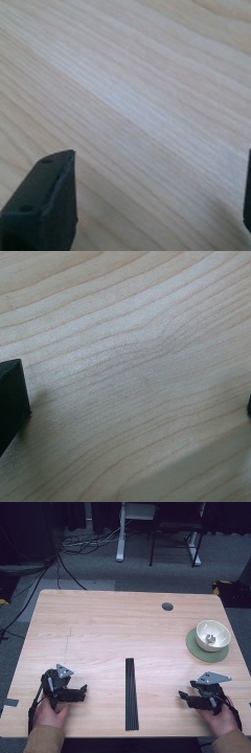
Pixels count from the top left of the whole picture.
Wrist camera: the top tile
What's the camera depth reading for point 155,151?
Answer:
12.3 cm.
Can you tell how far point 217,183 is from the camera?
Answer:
11.6 cm.
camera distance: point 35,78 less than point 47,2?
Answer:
Yes.
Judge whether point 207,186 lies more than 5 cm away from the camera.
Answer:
Yes.
